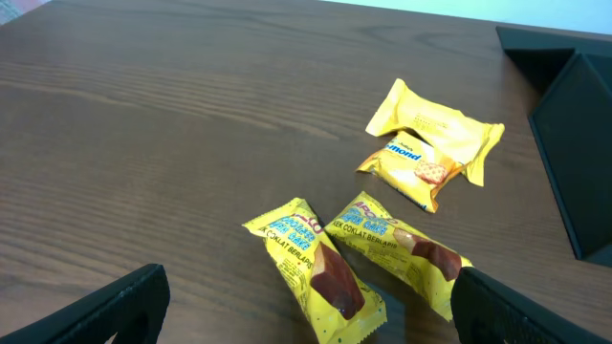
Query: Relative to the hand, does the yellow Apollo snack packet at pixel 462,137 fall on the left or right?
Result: right
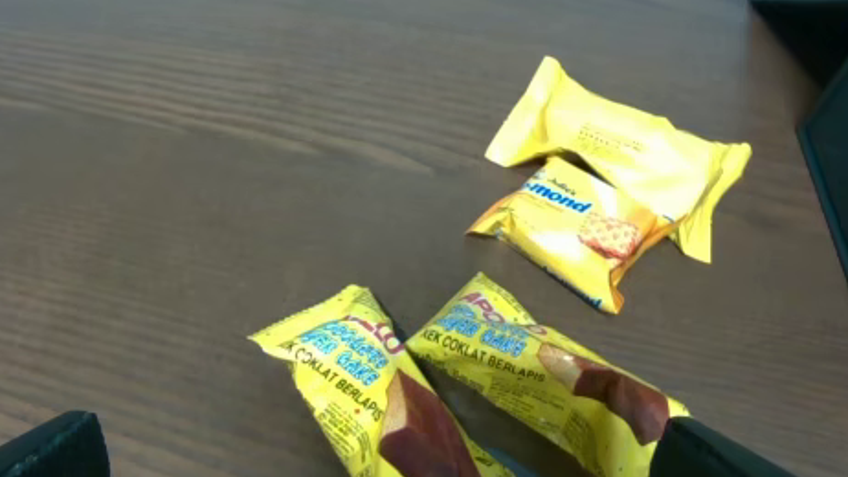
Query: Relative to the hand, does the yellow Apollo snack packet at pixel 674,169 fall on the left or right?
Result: right
